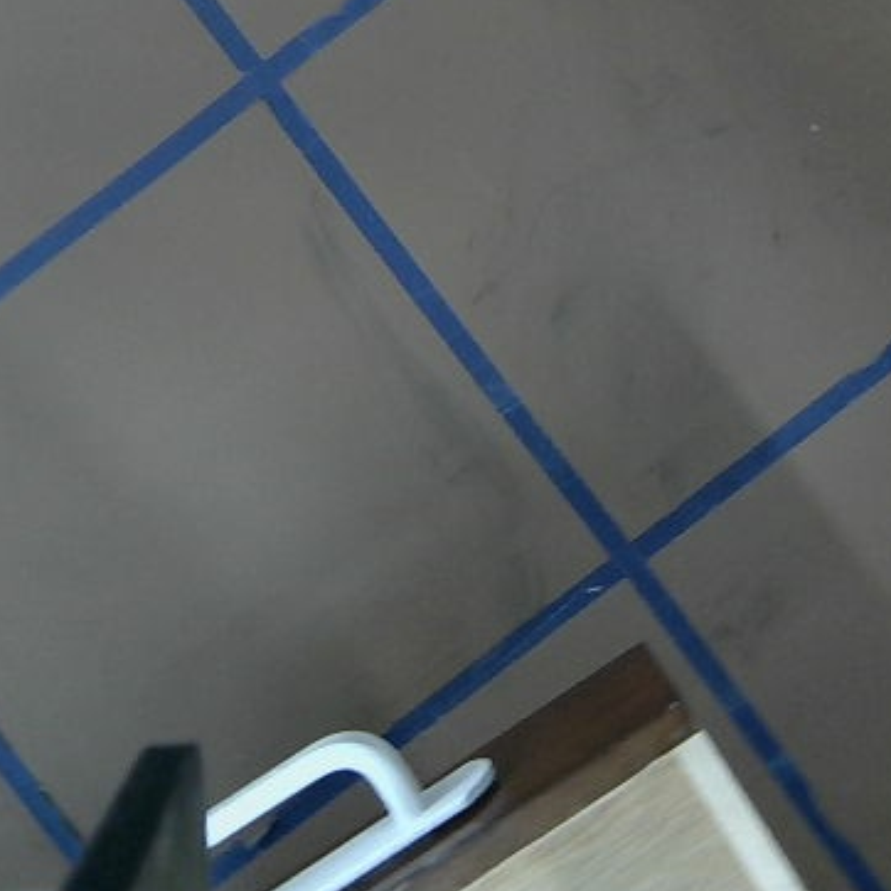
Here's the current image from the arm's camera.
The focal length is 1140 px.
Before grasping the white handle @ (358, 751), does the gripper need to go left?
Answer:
Yes
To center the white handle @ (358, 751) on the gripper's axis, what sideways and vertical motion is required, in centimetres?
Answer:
4.0 cm to the left and 6.7 cm down
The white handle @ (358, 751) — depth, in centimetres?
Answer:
Approximately 31.1 cm
